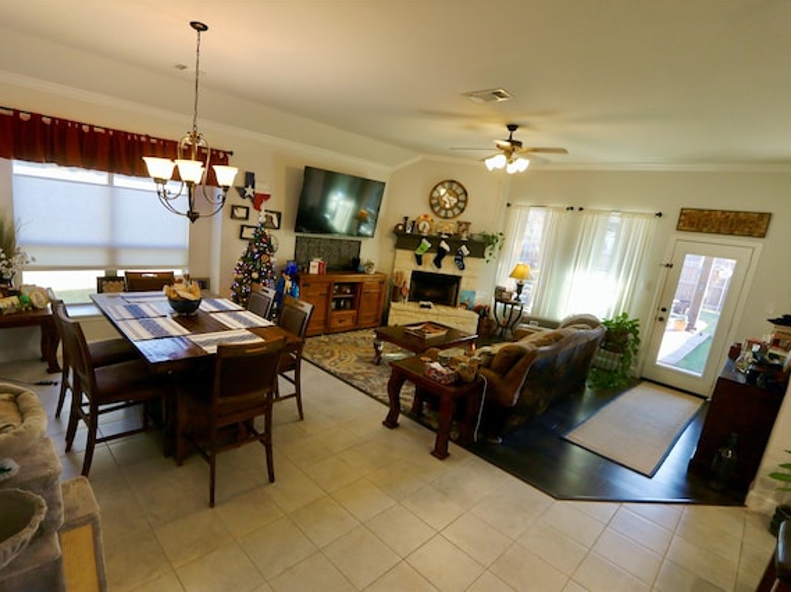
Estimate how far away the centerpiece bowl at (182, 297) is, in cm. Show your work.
Endpoints: (164, 293), (201, 293)
Actual size ≈ 29.0 cm
Size in pixels = 201 − 164 = 37 px
Focal length ≈ 400 px
Depth = focal length × actual size / size in pixels = 400 × 29.0 / 37 = 313.5 cm
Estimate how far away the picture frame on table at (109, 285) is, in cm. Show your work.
Endpoints: (96, 285), (126, 284)
Actual size ≈ 30.6 cm
Size in pixels = √((126 − 96)² + (285 − 284)²) = 30 px
Depth = focal length × actual size / size in pixels = 400 × 30.6 / 30 = 408.0 cm
